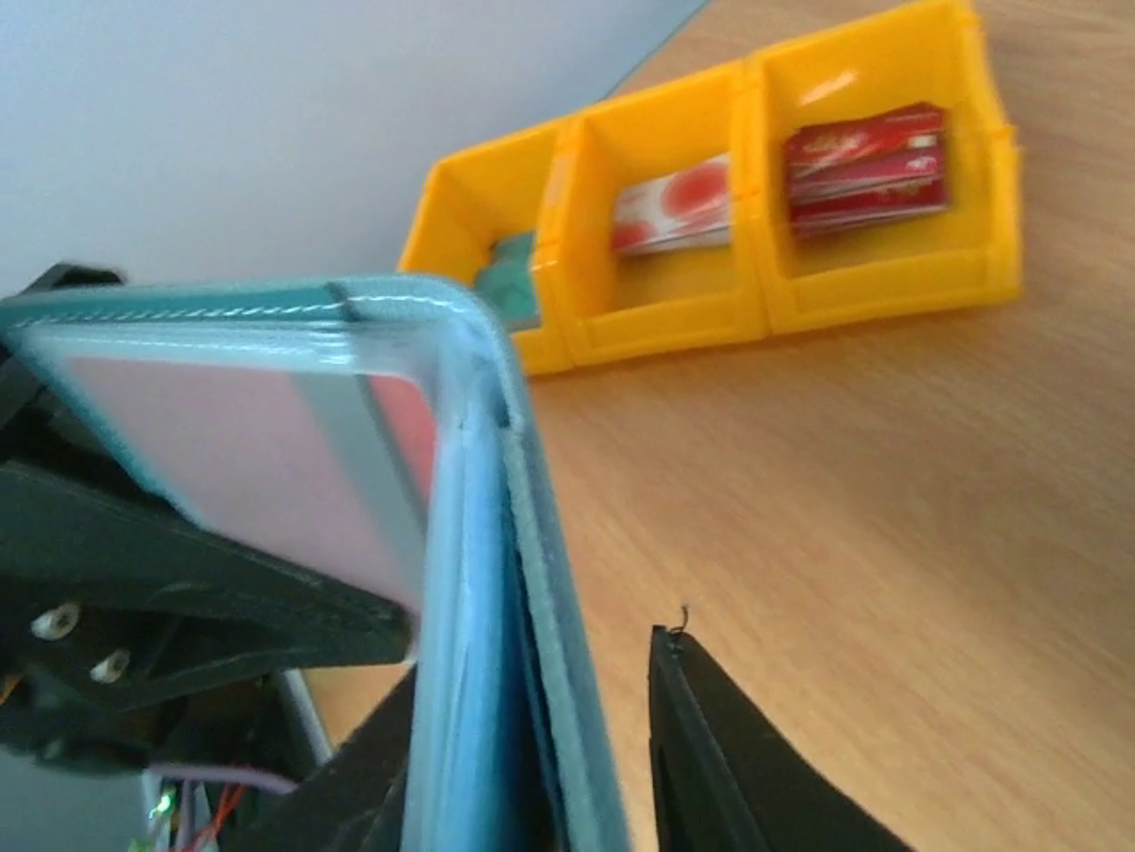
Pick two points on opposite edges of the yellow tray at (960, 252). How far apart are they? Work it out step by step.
True span ≈ 36.3 cm
Opposite edges: (411, 236), (1014, 142)
Span in the image = √((1014 − 411)² + (236 − 142)²) = 610 px
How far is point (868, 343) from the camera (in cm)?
38.3
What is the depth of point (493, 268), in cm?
53.8
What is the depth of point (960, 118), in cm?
37.6
